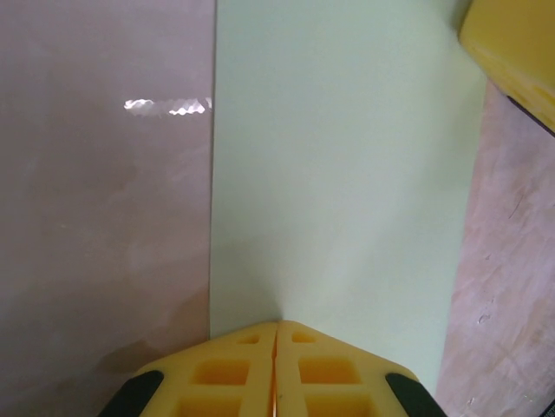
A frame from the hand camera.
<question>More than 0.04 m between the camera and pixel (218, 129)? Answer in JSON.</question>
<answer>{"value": true}</answer>
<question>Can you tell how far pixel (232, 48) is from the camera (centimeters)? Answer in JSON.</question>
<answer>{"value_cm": 6}</answer>
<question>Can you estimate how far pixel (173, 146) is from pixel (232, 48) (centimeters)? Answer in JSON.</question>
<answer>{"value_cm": 2}</answer>
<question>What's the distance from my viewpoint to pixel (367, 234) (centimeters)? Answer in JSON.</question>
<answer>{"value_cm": 10}</answer>
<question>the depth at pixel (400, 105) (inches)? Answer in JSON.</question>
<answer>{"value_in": 4}</answer>
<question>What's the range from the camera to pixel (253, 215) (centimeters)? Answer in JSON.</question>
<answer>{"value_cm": 8}</answer>
